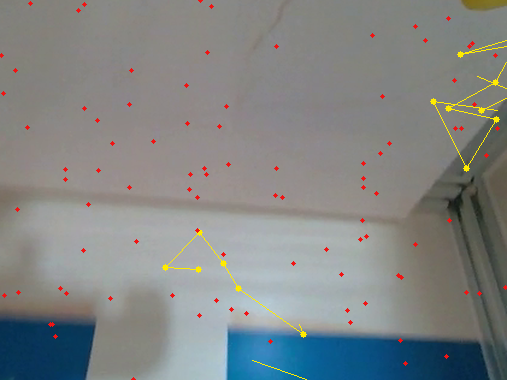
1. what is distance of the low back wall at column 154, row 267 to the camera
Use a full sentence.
The camera is separated from the low back wall at column 154, row 267 by 19.0 inches.
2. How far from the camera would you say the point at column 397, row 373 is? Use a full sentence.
The point at column 397, row 373 has a depth from the camera of 18.3 inches.
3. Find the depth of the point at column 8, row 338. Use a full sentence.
The point at column 8, row 338 appears at a camera distance of 16.8 inches.
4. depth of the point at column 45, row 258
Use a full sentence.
Measured from the camera, the point at column 45, row 258 is 18.5 inches away.
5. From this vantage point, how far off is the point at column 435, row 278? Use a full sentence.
The depth at the point at column 435, row 278 is 20.6 inches.
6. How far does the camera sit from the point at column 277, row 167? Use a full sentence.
Looking through the camera, the point at column 277, row 167 is about 18.2 inches away.
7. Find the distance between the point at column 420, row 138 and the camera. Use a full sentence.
The point at column 420, row 138 sits 16.7 inches from the camera.
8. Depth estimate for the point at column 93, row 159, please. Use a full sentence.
The point at column 93, row 159 appears at a camera distance of 17.7 inches.
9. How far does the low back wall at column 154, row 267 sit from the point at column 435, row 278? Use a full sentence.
The straight-line distance between the point at column 435, row 278 and the low back wall at column 154, row 267 is 11.7 inches.
